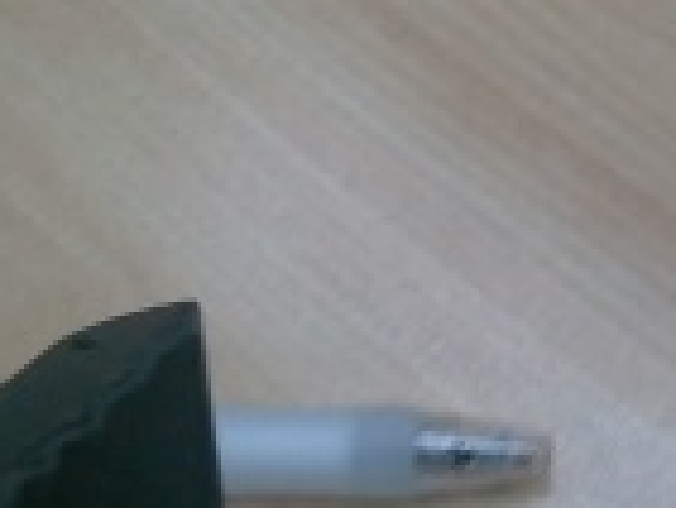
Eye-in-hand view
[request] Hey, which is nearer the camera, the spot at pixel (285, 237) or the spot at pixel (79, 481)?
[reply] The spot at pixel (79, 481)
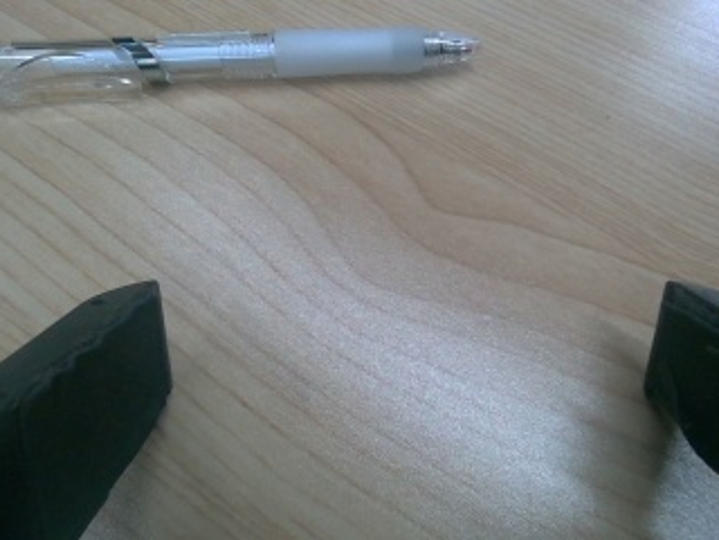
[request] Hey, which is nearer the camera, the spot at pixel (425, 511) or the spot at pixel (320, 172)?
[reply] The spot at pixel (425, 511)
